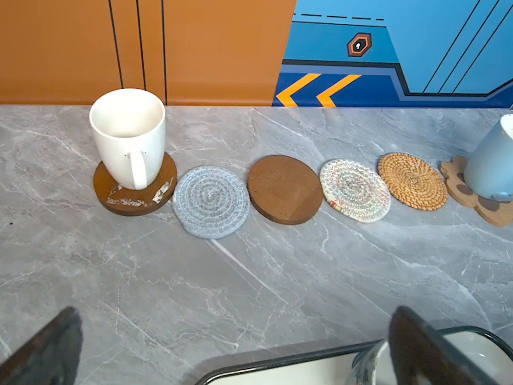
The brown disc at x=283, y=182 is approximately 107 millimeters in width.
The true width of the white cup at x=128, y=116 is 73 millimeters.
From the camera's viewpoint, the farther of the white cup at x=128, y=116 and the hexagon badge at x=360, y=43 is the hexagon badge.
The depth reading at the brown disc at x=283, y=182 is 450 millimeters.
